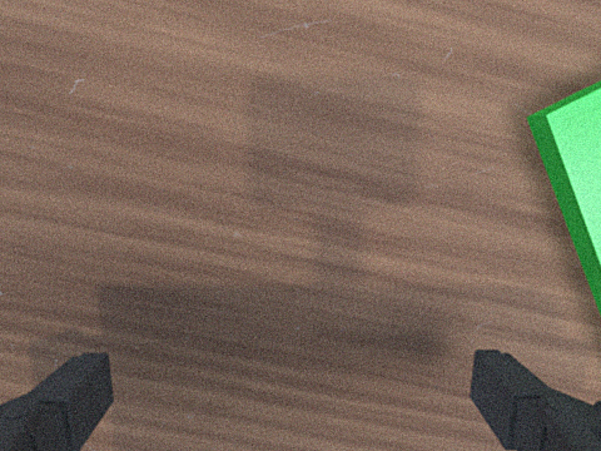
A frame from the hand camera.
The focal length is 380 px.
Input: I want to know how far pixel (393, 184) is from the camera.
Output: 0.121 m
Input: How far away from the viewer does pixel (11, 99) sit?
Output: 0.117 m
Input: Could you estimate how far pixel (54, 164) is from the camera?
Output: 0.121 m
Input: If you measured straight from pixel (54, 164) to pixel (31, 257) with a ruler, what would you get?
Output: 0.032 m
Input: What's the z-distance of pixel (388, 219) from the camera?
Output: 0.124 m
